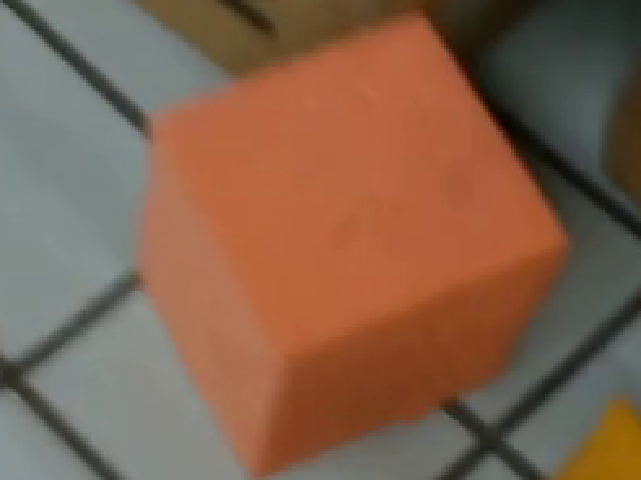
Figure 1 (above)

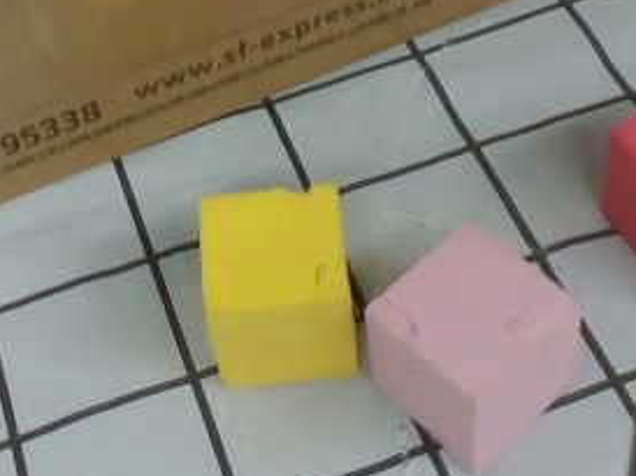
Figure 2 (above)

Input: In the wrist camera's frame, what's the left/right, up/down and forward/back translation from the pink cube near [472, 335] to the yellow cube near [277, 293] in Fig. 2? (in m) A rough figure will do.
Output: Left: 0.04 metres, up: 0.01 metres, forward: 0.02 metres
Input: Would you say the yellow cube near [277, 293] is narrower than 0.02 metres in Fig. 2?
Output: No
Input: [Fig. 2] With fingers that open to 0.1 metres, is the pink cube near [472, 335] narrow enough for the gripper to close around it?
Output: Yes
